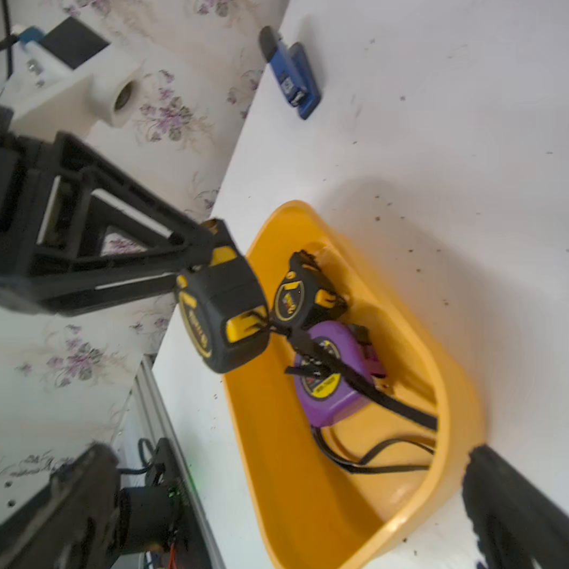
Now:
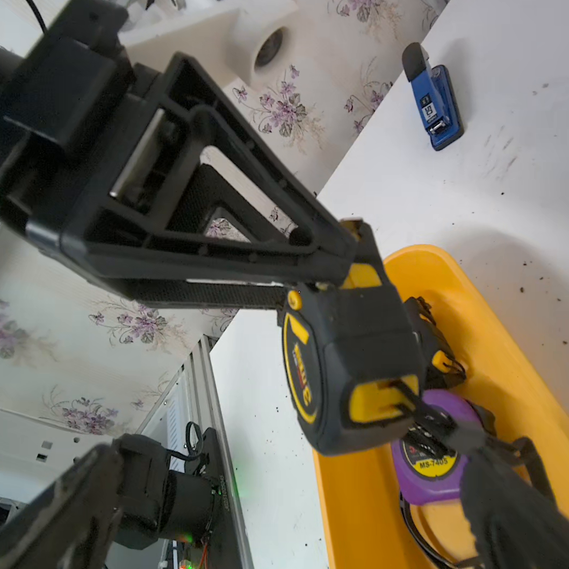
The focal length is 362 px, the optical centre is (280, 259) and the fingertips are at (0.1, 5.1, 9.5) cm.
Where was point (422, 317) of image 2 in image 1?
[305, 267]
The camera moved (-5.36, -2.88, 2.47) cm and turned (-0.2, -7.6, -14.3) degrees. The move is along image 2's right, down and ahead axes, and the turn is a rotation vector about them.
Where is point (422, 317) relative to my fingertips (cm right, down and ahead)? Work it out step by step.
In image 1: (305, 267)
Lens distortion: small
Without the rotation = (305, 267) rotated by (0.2, 7.6, 14.3) degrees = (351, 278)
Parallax in x = 351 − 422 = -71 px
Pixels from centre = 351 − 280 = 71 px
Depth = (focal length × move right − pixels from centre × move ahead) ÷ parallax = (362 × (-5.36) − 71 × 2.47) ÷ (-71) = (-1940.32 − 175.37) ÷ (-71) = -2115.69 ÷ (-71) = 29.8 cm
Right of the camera ≈ 11.7 cm
Down from the camera ≈ 4.5 cm
Offset = (right, down, depth) − fingertips = (11.7, 4.5, 29.8) − (0.1, 5.1, 9.5) = (11.6, -0.6, 20.3) cm
Between the fingers? no
